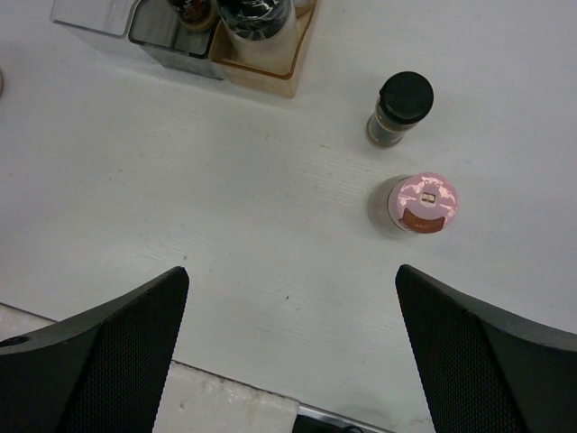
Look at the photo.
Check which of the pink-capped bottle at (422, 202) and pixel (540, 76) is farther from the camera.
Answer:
Pixel (540, 76) is further.
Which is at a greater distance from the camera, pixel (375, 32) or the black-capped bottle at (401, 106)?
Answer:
Pixel (375, 32), I'd say.
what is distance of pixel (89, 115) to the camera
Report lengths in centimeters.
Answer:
That's 40.1 centimeters.
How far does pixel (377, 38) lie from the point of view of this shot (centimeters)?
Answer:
About 37.5 centimeters from the camera.
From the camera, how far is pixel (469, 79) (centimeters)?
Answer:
Estimated at 36.8 centimeters.
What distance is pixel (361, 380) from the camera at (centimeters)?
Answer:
It's about 37.8 centimeters away.
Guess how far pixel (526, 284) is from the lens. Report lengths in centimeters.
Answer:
36.4 centimeters from the camera.
